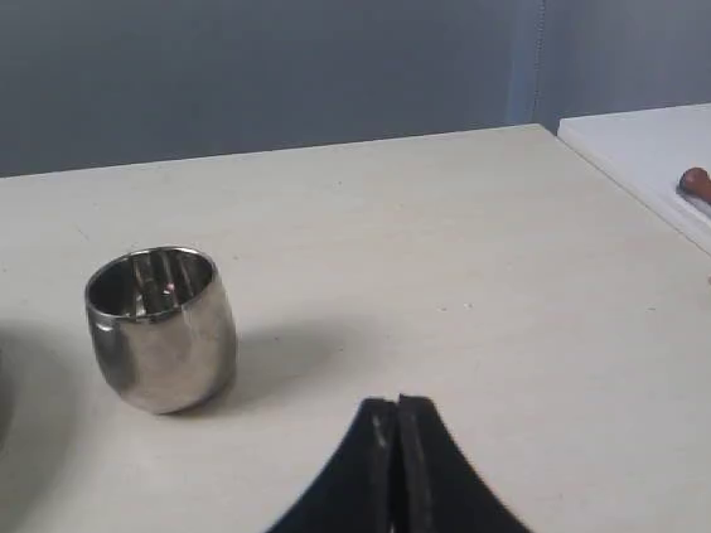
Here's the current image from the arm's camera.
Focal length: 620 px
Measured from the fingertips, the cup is twenty-four centimetres away.
